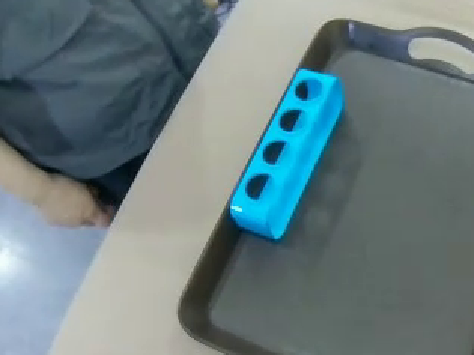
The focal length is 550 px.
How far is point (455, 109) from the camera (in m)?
0.560
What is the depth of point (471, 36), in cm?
59.5
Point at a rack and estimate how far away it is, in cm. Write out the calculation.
Pixel: (285, 152)
Opposite edges: (251, 230), (325, 74)
Span in the image = sqrt((325 - 251)^2 + (230 - 74)^2) = 173 px
True span ≈ 17.2 cm
Depth = focal length * true span / span in the image = 550 * 17.2 / 173 = 54.7 cm
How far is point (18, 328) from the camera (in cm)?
156.5
